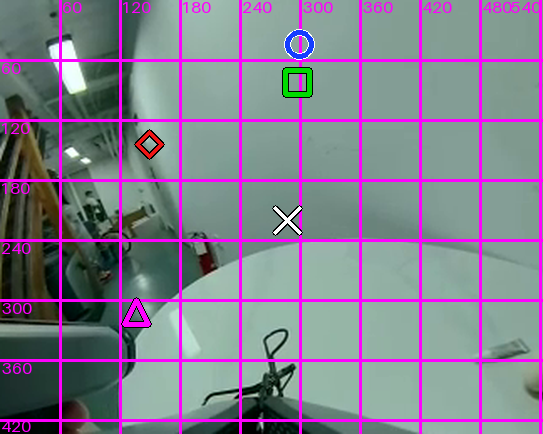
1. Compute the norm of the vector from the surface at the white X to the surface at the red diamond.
roughly 2.522 metres
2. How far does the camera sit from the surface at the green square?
Estimated at 0.631 metres.
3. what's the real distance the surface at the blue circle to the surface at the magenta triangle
I'd say 2.174 metres.
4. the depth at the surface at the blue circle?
I'd say 0.574 metres.
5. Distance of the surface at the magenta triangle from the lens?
The depth is 1.905 metres.
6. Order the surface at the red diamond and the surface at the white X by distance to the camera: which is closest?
The surface at the white X, by the look of it.
